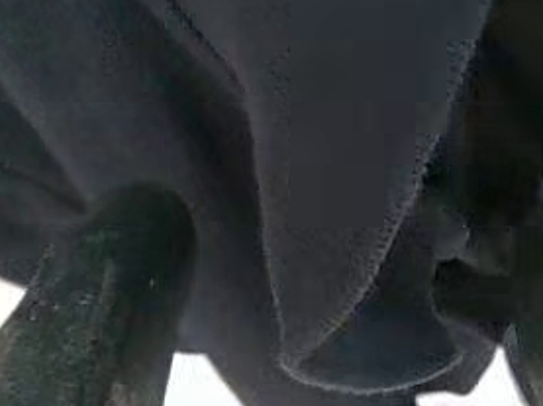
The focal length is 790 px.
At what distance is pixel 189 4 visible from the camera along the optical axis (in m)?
0.091

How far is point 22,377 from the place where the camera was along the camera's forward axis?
0.203 ft

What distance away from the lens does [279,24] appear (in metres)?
0.076

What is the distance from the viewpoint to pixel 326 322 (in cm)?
10.1

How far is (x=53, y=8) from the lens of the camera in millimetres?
110

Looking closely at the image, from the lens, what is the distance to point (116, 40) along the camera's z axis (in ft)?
0.362

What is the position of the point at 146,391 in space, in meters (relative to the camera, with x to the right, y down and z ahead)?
(-0.011, 0.017, 0.071)

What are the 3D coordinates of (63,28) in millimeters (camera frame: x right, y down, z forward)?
(-29, -25, 111)

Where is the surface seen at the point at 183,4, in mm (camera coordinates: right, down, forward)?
(-10, -23, 92)

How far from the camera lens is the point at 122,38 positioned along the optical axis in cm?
11.0

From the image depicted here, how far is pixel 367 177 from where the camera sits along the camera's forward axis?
0.269 ft

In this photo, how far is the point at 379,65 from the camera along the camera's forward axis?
0.074 meters
